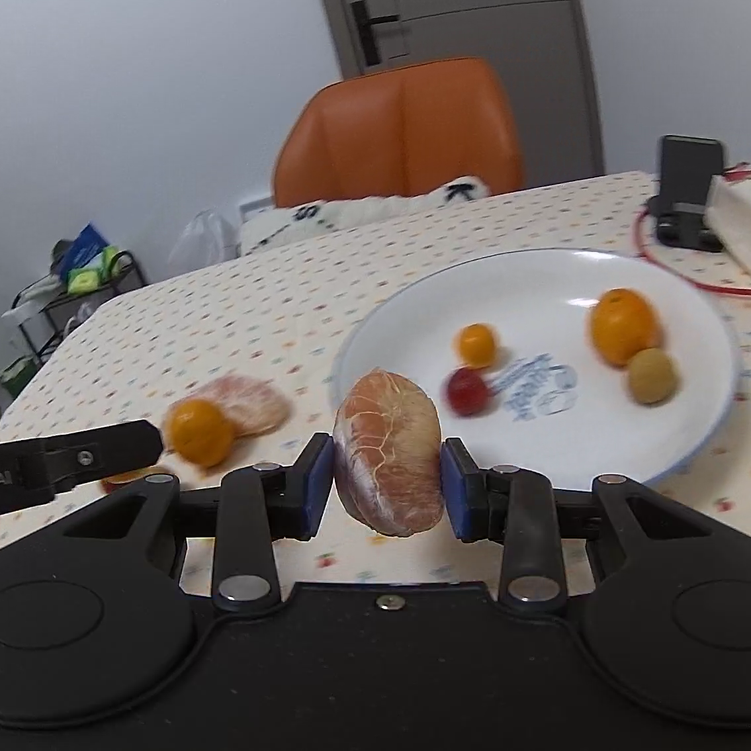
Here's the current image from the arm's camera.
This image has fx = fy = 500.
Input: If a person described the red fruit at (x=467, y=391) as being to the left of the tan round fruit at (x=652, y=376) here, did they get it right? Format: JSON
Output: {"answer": "yes"}
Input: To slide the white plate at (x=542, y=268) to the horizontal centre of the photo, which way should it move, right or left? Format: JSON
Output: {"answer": "left"}
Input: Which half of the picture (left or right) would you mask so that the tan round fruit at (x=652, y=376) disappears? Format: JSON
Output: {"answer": "right"}
